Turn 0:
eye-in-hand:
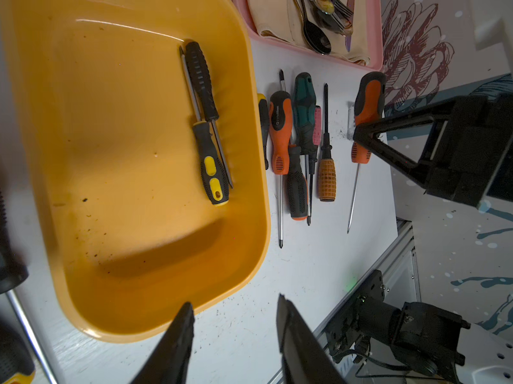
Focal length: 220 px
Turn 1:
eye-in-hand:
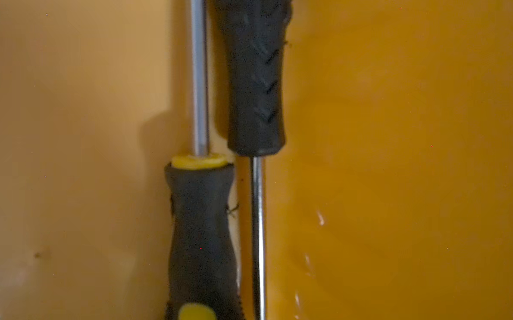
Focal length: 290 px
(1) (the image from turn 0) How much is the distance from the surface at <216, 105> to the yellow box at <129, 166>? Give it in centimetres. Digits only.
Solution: 10.5
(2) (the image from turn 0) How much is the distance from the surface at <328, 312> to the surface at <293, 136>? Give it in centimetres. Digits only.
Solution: 29.4
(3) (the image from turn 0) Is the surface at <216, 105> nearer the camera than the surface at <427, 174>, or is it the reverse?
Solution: surface at <427, 174>
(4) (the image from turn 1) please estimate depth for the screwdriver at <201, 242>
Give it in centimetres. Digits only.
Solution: 6.9
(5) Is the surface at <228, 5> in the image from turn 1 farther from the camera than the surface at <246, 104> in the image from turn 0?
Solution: no
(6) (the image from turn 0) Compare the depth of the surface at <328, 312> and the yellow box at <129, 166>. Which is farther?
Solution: surface at <328, 312>
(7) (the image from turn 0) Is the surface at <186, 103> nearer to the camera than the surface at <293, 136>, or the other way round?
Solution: surface at <186, 103>
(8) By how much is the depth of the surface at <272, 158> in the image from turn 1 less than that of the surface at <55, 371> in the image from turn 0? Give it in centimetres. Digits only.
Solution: 6.8
